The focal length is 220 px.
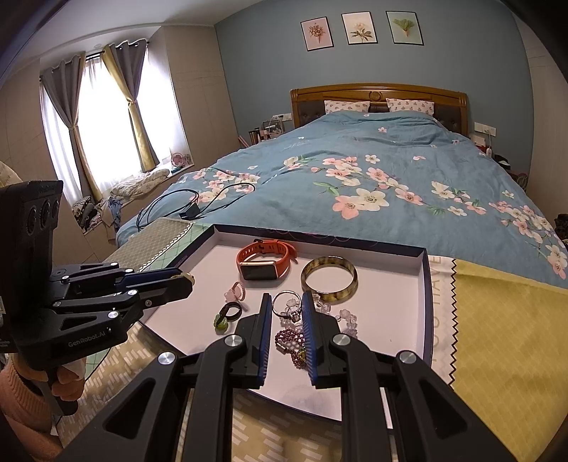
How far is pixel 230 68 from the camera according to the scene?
81.68 inches

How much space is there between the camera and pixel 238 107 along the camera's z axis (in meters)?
2.42

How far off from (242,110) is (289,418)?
3031mm

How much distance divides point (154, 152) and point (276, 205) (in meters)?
2.33

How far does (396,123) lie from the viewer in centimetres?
134.3

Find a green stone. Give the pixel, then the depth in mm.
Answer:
(221, 324), 205 mm

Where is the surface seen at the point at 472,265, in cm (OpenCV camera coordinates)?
(22.7, 2.3, 19.1)

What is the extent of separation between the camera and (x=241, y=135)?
8.774 feet

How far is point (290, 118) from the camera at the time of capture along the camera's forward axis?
2.20 metres

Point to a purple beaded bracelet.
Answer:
(288,338)

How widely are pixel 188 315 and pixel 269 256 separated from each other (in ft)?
0.42

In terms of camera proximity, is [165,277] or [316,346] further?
[165,277]

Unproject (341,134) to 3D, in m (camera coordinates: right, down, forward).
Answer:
(0.325, -0.644, 1.119)

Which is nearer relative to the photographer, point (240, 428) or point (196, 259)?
point (240, 428)

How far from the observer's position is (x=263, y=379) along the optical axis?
6.7cm

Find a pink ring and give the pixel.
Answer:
[236,291]

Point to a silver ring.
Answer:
(284, 302)

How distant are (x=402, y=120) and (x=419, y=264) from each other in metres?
1.69

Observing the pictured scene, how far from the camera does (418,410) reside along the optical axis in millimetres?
41

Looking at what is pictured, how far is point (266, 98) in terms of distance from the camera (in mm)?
2173

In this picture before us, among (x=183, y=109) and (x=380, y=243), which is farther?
(x=183, y=109)
